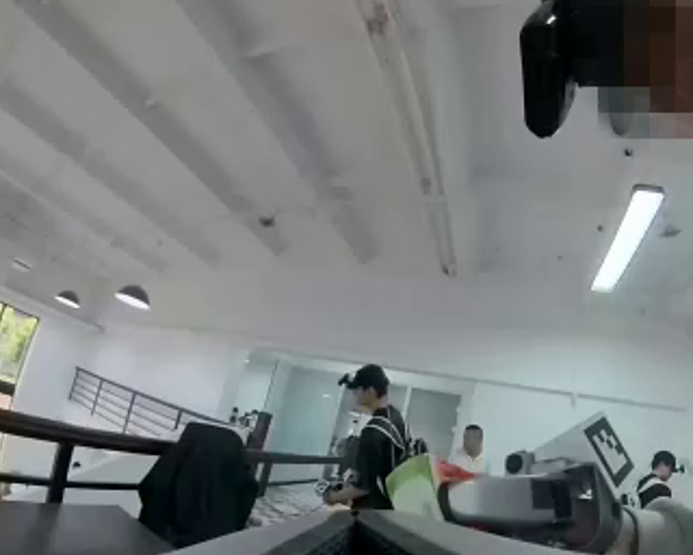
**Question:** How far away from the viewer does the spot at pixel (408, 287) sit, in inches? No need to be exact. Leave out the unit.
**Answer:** 164

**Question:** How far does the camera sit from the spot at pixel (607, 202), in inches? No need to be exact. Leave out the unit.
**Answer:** 92

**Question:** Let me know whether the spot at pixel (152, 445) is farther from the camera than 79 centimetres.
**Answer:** Yes.

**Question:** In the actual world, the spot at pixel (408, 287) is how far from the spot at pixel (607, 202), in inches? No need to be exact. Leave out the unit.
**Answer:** 95

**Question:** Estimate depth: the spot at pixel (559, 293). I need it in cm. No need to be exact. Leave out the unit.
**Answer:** 334

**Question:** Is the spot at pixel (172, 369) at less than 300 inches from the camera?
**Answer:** Yes.

